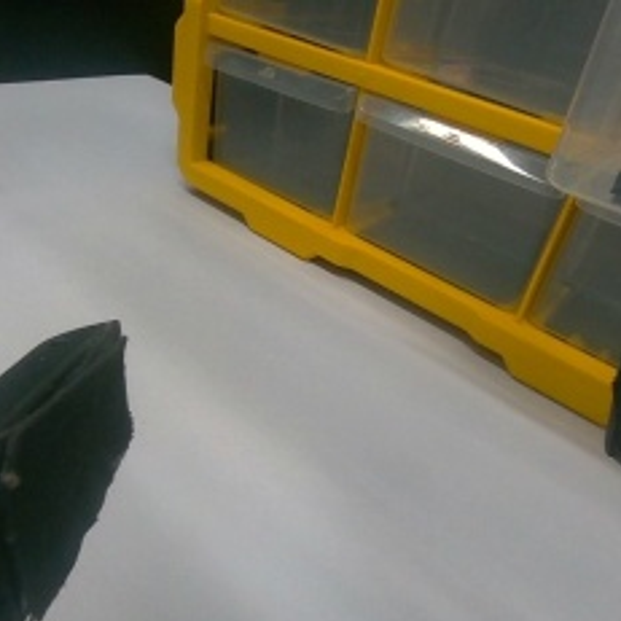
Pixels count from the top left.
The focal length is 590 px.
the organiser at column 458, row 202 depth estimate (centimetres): 30
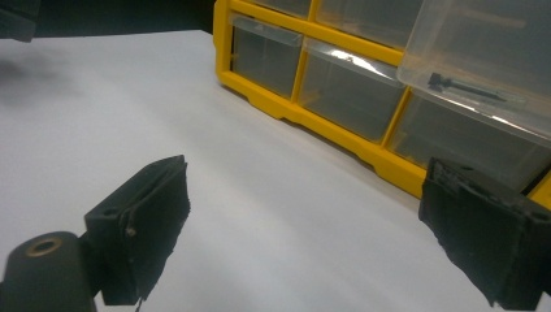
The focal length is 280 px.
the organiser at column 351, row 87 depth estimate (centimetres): 30
